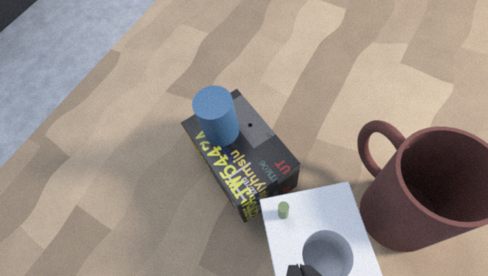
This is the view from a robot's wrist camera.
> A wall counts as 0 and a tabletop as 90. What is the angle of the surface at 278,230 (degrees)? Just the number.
90
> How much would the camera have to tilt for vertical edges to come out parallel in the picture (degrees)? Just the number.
62
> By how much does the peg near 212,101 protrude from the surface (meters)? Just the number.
0.048
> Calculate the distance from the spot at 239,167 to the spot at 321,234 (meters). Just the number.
0.086
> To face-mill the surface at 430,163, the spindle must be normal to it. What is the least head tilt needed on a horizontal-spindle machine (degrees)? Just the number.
0
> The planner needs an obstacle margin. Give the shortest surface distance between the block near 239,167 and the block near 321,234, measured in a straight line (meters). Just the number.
0.009
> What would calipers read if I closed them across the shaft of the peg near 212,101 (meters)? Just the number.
0.033
